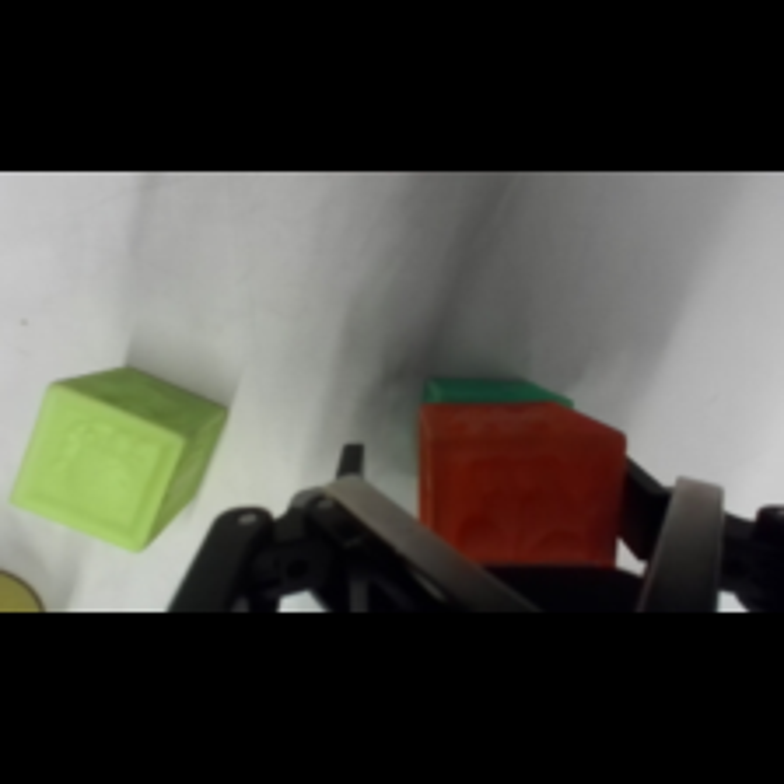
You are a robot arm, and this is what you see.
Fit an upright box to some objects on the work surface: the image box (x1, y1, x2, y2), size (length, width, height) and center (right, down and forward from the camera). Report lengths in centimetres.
light green block: [10, 368, 228, 553]; [5.9, 5.8, 4.9]; [-11.5, 2.6, 19.2] cm

